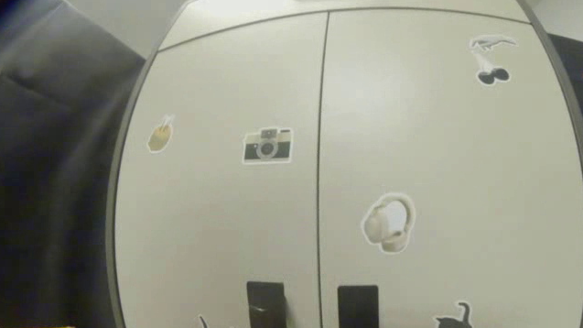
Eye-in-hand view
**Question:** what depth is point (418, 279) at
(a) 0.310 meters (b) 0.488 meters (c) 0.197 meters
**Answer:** c

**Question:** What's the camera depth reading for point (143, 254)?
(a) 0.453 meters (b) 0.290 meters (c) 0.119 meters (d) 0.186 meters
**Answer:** b

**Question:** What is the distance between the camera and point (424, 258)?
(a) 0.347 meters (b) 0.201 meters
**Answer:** b

